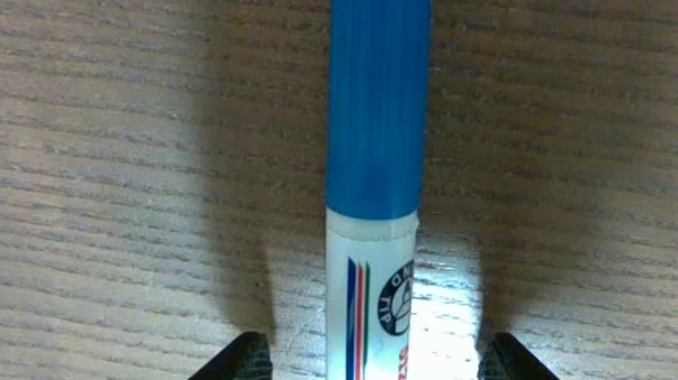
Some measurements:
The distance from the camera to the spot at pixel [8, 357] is 4.3 inches.
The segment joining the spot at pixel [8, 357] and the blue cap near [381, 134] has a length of 3.7 inches.
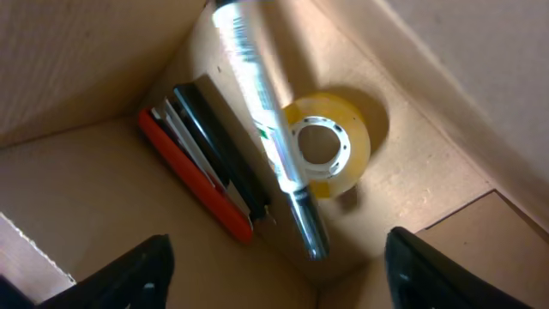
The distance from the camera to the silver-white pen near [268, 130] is 5.4 inches.
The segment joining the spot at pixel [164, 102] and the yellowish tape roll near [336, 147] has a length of 4.4 inches.
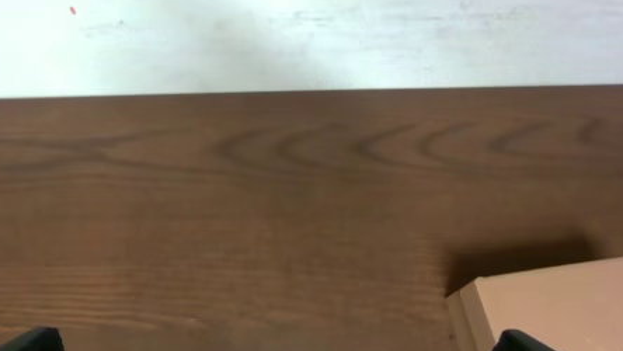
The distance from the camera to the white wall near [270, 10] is 22.8 inches.
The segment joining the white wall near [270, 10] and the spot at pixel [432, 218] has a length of 13.6 inches.
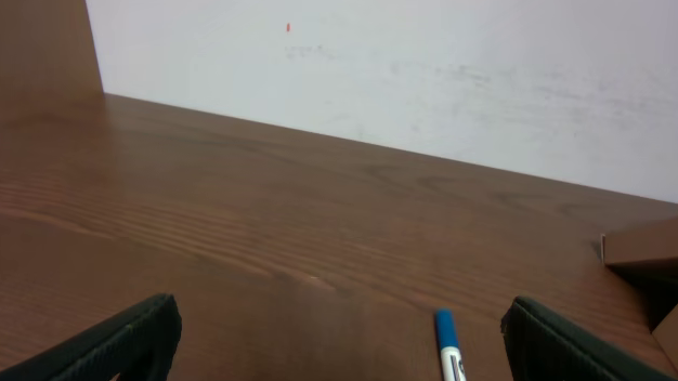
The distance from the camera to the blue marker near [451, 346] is 10.6 inches.
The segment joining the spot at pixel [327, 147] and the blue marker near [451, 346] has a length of 15.4 inches.
